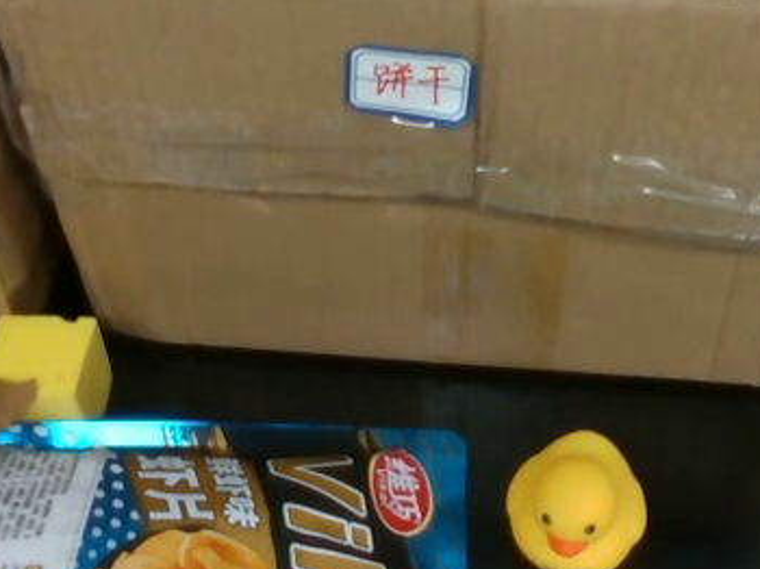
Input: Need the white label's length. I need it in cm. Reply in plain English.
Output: It comes to about 3.7 cm.
